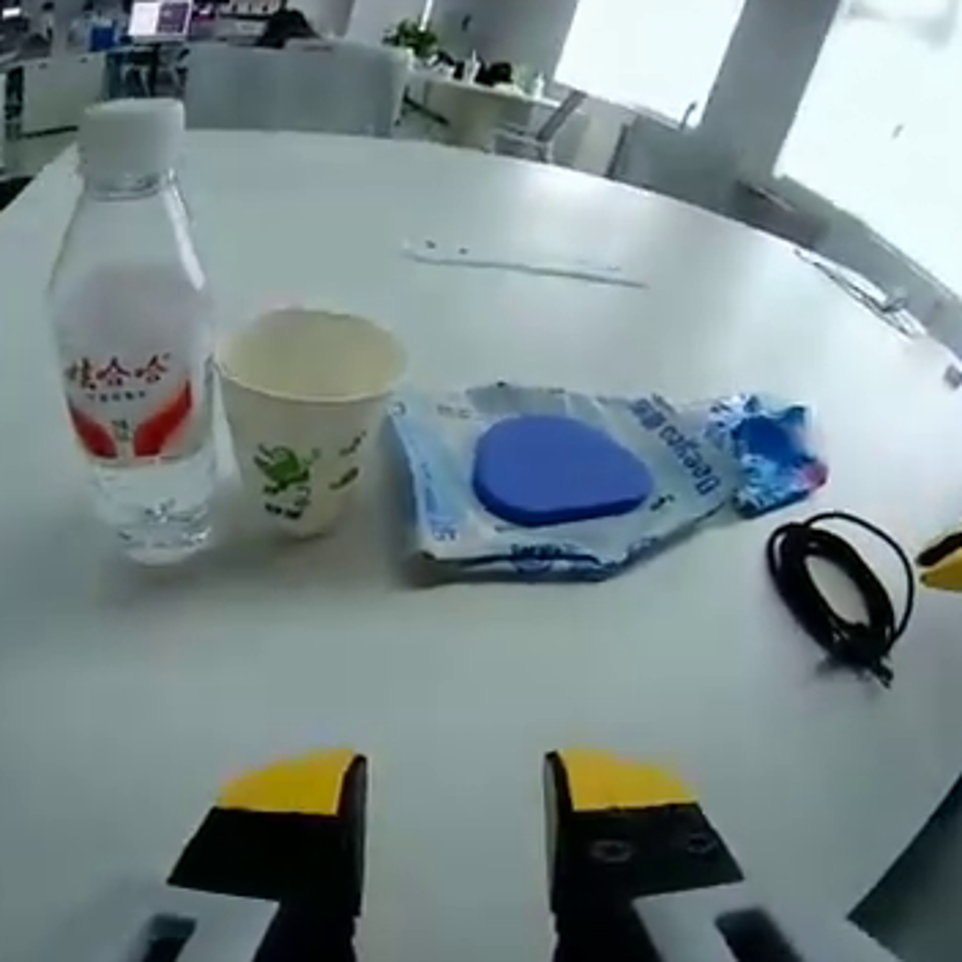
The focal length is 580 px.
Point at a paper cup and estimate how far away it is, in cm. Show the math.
Location: (310, 373)
Edges: (255, 500), (331, 312)
Size in the image = sqrt((331 - 255)^2 + (500 - 312)^2) = 203 px
Actual size ≈ 8.5 cm
Distance = focal length * actual size / size in the image = 580 * 8.5 / 203 = 24.3 cm
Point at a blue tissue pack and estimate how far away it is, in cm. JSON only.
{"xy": [733, 452], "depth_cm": 33.8}
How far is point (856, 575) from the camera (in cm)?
32.4
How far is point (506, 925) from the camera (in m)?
0.154
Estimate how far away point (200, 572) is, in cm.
22.3
